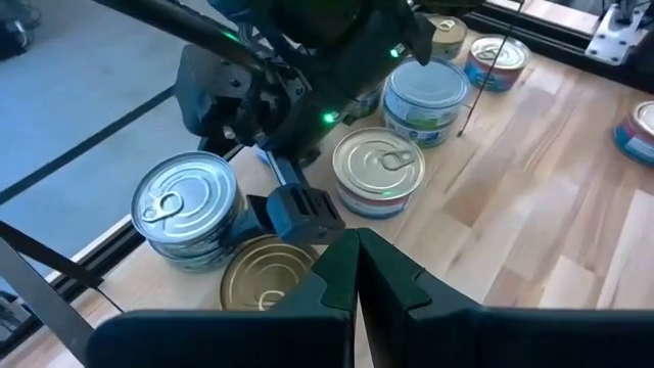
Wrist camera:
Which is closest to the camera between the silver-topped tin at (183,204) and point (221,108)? point (221,108)
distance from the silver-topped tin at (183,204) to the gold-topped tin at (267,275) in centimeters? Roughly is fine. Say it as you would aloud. nine centimetres
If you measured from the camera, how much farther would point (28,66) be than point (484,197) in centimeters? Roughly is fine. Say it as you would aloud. one hundred fifty-six centimetres
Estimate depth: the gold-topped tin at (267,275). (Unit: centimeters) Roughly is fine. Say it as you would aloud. twenty-eight centimetres
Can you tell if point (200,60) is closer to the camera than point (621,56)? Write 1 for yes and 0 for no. 1
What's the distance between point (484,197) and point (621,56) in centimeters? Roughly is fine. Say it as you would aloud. thirty-five centimetres
